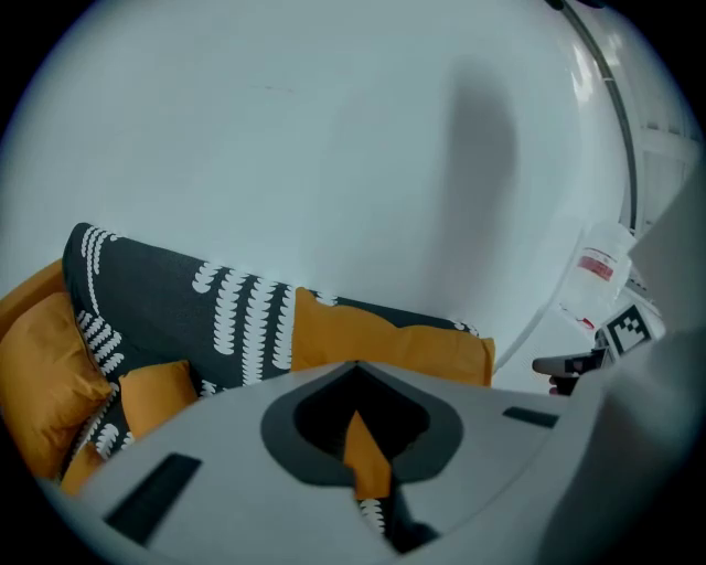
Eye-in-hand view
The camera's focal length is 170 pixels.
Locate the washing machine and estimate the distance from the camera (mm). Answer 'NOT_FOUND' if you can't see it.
NOT_FOUND
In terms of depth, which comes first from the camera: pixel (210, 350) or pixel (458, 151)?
That's pixel (458, 151).
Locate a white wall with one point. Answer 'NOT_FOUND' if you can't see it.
(330, 134)
